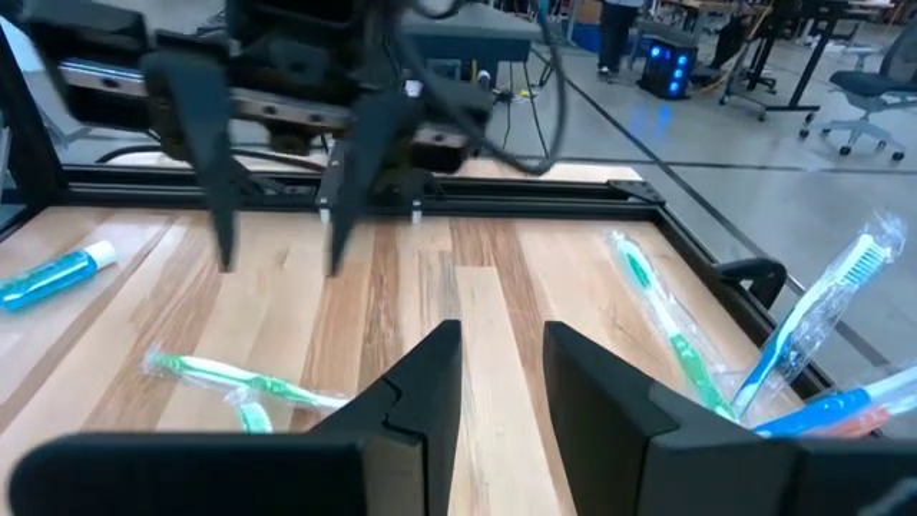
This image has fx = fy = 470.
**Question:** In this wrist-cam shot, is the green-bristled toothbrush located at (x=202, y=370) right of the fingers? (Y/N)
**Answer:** N

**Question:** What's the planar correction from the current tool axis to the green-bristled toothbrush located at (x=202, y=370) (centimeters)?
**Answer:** left by 20.6 centimeters, down by 14.7 centimeters

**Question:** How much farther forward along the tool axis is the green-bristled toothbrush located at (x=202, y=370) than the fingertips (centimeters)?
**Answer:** around 20.3 centimeters

